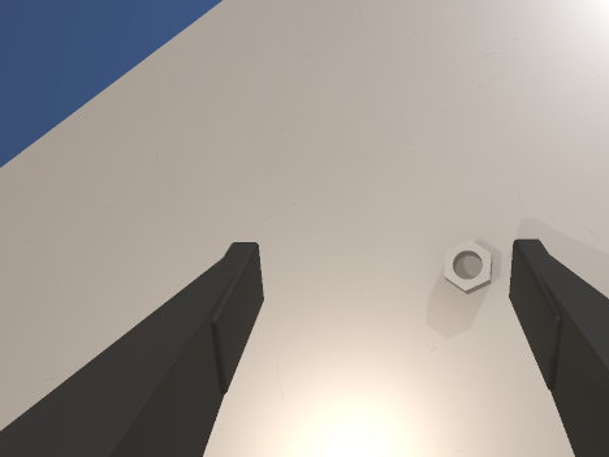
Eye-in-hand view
> quick q: the nut @ <467, 251> under 30 in from the cam? Answer in JSON.
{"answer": true}
> Compute the depth of the surface at <195, 237> in camera coordinates. Use inches. Answer in JSON.
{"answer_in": 15.5}
> Can you tell how far the surface at <63, 142> is from the camera in inches? Answer in JSON.
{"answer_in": 18.1}
> how far away is the surface at <115, 248> from the camera in this shot
Use inches. Answer in JSON.
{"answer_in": 16.3}
> Figure out whether the surface at <549, 401> or the surface at <100, 116> is nearer the camera. Answer in JSON.
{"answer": "surface at <549, 401>"}
> Taking depth into account, what's the distance between the nut @ <467, 251> and the surface at <115, 248> in inches? Answer in JSON.
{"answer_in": 9.6}
> how far away is the surface at <332, 449> from the camera in this shot
Use inches. Answer in JSON.
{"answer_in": 12.7}
> Along the viewing direction, how far away is the surface at <406, 129> in inches? Answer in JSON.
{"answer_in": 14.2}
